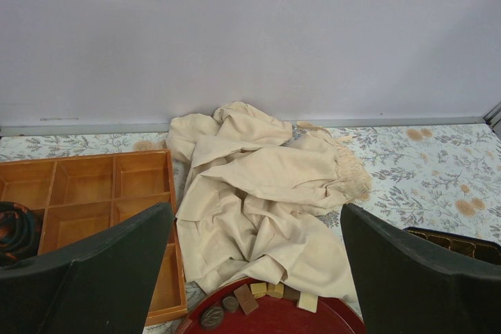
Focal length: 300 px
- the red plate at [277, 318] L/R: right
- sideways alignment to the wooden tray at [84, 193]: left: 283 millimetres
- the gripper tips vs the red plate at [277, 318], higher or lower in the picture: higher
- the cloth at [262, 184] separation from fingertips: 337 millimetres
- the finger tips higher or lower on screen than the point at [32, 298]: higher
